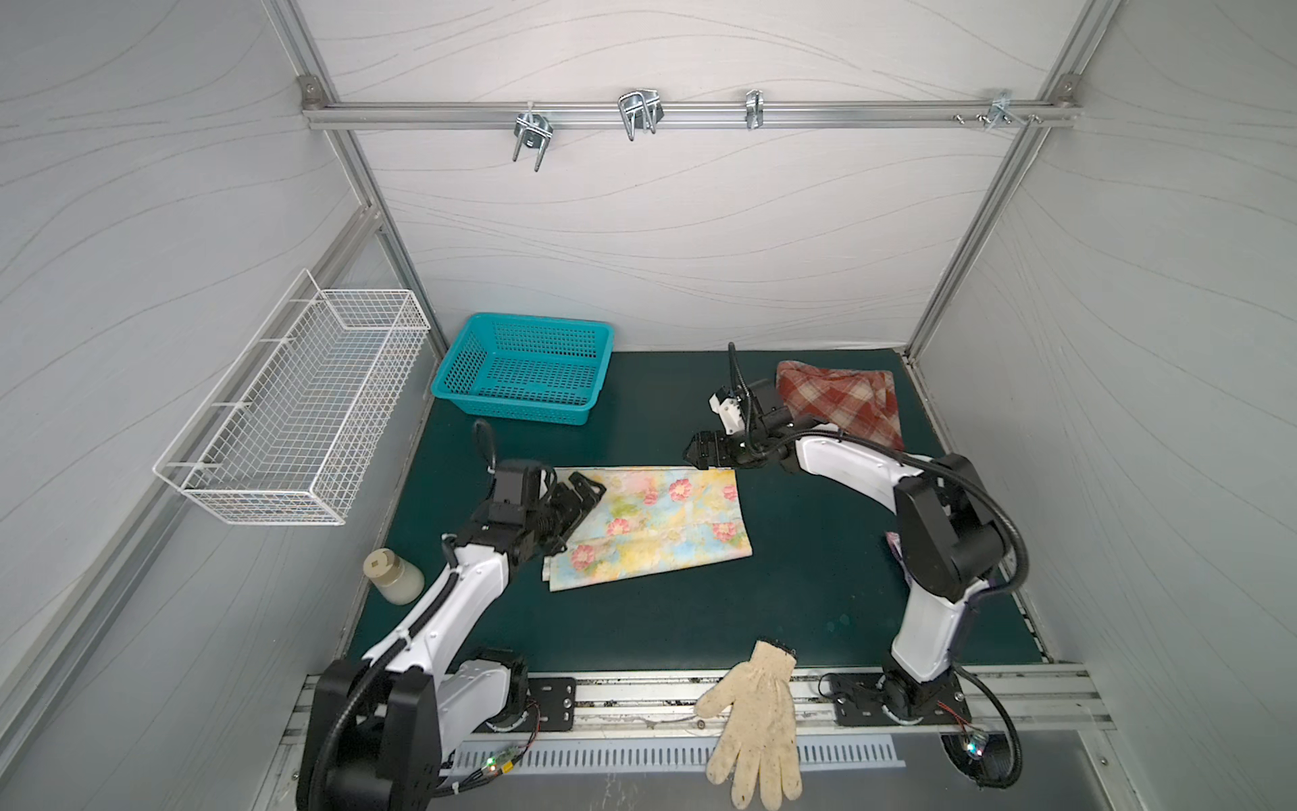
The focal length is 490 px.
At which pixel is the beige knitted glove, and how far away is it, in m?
(757, 743), 0.719 m
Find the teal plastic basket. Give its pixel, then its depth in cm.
(521, 368), 120.5 cm
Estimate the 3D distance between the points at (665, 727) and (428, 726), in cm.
44.1
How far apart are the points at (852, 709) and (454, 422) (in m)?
0.927
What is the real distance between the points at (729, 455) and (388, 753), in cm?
59.9
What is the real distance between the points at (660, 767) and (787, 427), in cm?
52.0
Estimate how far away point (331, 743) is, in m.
0.384
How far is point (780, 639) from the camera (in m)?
0.803
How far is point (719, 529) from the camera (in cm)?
92.2
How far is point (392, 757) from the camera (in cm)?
39.2
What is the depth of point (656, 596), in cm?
87.0
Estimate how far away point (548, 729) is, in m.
0.728
